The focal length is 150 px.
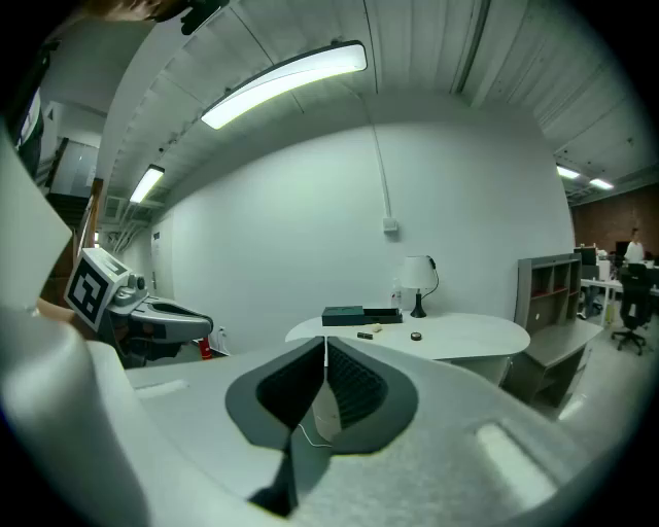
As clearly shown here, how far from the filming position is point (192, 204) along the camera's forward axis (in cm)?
163.8

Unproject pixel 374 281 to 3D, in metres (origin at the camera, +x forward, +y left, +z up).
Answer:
(1.016, -0.320, -0.140)

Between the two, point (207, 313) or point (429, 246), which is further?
point (207, 313)

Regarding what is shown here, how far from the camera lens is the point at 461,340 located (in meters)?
0.496

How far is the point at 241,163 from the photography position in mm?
1351

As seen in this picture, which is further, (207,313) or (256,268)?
(207,313)

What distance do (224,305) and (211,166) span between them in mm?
1718

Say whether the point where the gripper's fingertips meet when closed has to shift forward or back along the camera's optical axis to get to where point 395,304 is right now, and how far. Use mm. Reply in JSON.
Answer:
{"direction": "forward", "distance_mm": 821}

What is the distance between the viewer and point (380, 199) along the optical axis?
3.233 feet

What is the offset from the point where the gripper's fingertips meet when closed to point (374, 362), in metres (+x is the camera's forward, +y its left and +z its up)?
(-0.042, -0.030, 0.004)

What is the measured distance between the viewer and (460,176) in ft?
2.640

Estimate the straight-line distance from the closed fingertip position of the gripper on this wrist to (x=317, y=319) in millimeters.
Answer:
923

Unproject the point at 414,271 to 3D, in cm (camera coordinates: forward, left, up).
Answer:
(78.7, -48.2, -5.8)

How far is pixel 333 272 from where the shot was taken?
3.604ft

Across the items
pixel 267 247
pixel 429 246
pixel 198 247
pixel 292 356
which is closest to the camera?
pixel 292 356

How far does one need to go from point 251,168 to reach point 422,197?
4.977ft

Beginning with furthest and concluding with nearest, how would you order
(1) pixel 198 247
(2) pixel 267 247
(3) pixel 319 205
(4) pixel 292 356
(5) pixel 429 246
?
(1) pixel 198 247 > (2) pixel 267 247 > (3) pixel 319 205 > (5) pixel 429 246 > (4) pixel 292 356

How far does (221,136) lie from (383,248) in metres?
2.081

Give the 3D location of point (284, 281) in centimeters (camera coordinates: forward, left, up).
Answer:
(121.7, 33.9, -16.7)

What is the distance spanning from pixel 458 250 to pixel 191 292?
9.382 ft

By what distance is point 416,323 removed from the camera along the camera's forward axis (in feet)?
2.448

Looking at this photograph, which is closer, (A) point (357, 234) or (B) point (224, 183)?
(A) point (357, 234)

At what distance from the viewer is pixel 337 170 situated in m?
1.065

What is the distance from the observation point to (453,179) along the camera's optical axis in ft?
2.704

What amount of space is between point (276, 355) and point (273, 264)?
4.083 ft

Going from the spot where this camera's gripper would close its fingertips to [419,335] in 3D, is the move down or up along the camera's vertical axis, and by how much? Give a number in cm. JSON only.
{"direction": "down", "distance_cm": 28.1}

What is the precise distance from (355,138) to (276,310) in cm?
153.9
